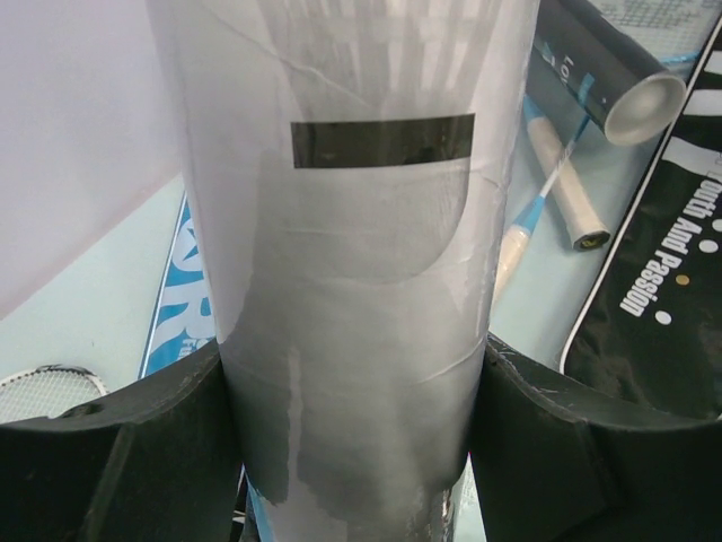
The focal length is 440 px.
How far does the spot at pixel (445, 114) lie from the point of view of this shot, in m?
around 0.064 metres
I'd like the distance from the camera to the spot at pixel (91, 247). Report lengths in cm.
around 63.3 centimetres
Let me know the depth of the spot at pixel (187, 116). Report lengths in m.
around 0.071 metres
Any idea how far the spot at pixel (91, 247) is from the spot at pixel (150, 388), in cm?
around 65.3 centimetres
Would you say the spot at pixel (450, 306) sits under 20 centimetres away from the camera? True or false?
true
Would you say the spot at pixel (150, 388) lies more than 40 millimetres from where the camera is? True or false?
true
